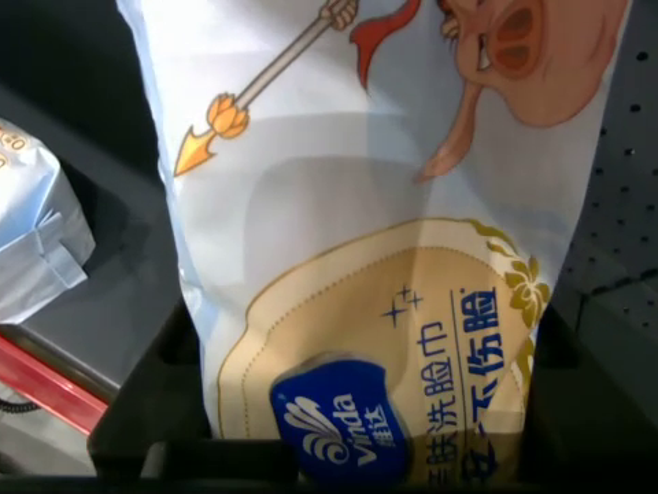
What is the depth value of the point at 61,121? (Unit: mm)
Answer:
Depth: 322 mm.
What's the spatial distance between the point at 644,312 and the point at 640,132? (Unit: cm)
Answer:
About 19.6 cm apart.
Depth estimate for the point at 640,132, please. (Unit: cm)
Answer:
The point at 640,132 sits about 32.6 cm away.
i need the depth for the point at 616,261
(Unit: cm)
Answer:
Around 41.0 cm.
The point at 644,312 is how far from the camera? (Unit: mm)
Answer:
434 mm, roughly.
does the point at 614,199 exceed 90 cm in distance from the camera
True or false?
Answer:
False
